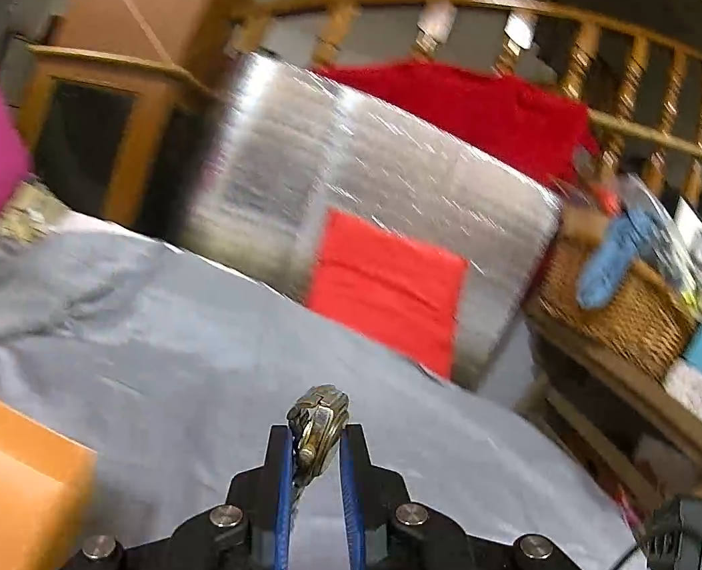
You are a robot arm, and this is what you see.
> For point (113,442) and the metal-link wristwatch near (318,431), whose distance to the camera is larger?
Point (113,442)
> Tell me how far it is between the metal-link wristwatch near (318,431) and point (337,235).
37.1 inches
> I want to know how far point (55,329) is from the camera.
18.1 inches
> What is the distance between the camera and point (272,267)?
43.8 inches
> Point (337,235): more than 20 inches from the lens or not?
Yes
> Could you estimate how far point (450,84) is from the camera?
40.6 inches
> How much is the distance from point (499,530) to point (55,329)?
25.9 inches
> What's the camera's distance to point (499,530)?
17.1 inches
